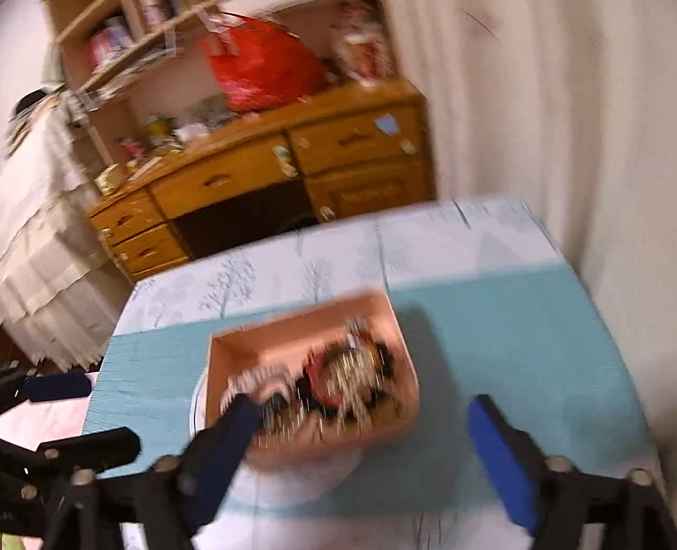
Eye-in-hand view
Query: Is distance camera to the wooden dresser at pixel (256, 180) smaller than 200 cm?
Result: yes
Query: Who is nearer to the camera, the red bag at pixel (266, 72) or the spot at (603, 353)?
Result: Closer: the spot at (603, 353)
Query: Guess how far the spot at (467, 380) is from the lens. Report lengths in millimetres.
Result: Roughly 244 mm.
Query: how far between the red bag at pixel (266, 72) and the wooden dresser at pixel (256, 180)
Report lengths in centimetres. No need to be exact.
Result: Just about 33 cm.
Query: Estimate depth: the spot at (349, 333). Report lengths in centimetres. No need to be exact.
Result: Roughly 30 cm from the viewpoint.
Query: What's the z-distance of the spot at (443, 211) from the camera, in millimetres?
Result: I'd estimate 416 mm.
